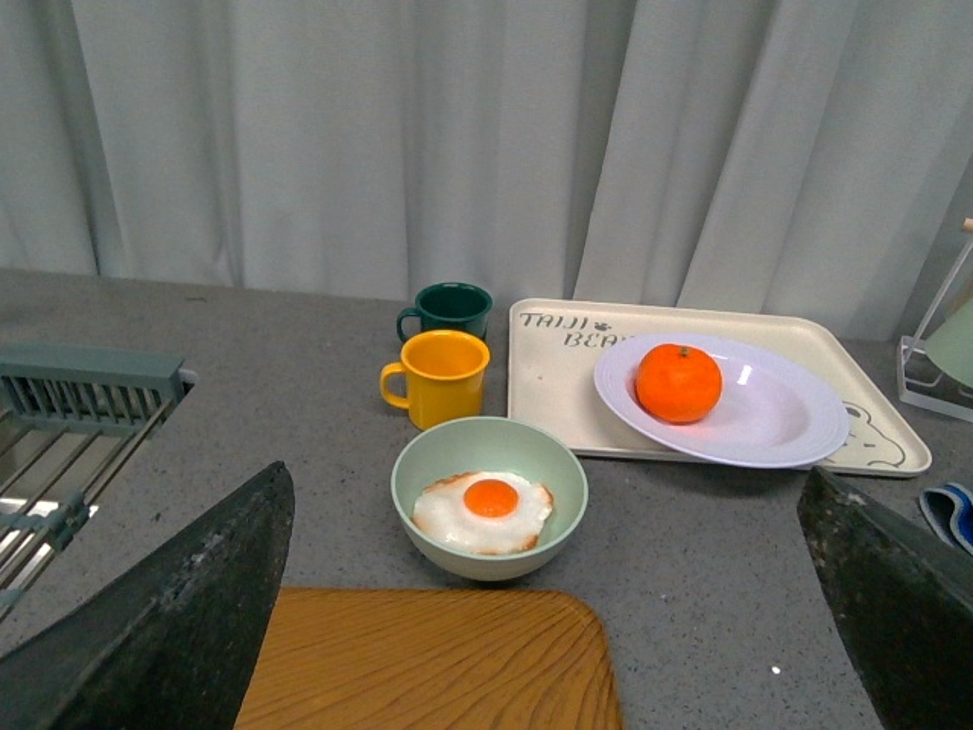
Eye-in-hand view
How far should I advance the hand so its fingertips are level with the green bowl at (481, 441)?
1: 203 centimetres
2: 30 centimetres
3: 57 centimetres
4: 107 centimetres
2
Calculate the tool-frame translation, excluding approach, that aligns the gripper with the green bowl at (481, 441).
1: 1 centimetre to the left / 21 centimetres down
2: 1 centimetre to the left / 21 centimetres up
1
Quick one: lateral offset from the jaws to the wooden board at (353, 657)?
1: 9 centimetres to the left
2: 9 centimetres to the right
1
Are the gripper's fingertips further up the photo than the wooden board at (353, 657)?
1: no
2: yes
2
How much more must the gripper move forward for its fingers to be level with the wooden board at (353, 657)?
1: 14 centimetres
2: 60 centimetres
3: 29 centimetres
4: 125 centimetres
1
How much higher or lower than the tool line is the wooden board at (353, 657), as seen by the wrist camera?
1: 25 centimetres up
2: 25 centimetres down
2
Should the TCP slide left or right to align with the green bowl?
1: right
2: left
2
